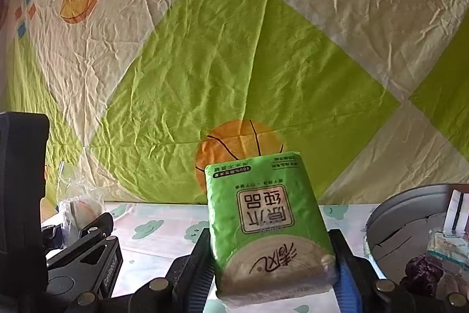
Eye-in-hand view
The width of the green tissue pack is 4.7 centimetres.
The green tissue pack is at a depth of 9.8 centimetres.
